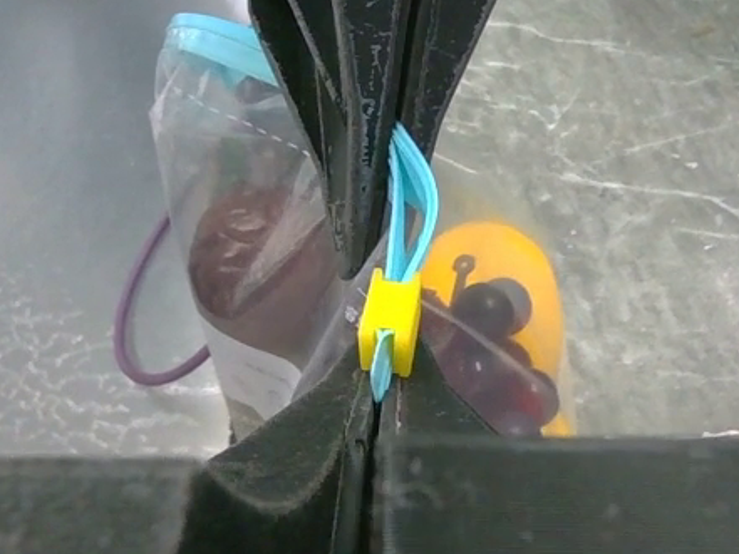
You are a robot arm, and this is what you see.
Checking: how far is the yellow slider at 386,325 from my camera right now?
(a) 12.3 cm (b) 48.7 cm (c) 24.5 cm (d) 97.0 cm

a

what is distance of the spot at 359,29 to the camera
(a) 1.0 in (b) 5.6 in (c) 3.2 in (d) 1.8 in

b

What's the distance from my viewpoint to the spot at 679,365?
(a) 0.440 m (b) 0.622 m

a

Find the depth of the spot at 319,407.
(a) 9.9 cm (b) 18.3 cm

a

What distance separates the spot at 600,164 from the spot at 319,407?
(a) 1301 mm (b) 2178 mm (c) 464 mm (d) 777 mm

c

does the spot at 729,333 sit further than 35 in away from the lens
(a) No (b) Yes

a

